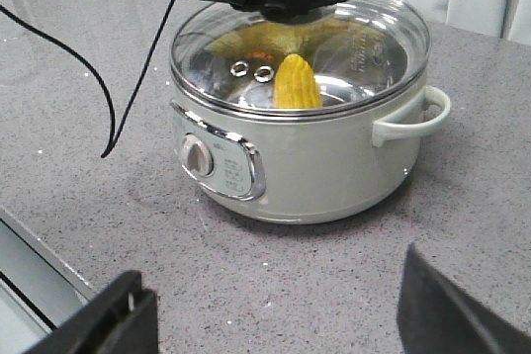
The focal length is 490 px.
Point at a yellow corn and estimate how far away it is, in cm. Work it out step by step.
Pixel: (296, 82)
Endpoints: (275, 81), (315, 81)
Size in the image = 315 - 275 = 40 px
Real size ~ 4.2 cm
Depth = focal length * real size / size in the image = 490 * 4.2 / 40 = 51.5 cm
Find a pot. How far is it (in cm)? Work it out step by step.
Pixel: (318, 169)
Endpoints: (173, 123), (446, 93)
Size in the image = sqrt((446 - 173)**2 + (123 - 93)**2) = 275 px
Real size ~ 23.4 cm
Depth = focal length * real size / size in the image = 490 * 23.4 / 275 = 41.7 cm
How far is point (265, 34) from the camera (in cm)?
53.3
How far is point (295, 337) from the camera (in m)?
0.378
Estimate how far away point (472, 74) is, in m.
0.646
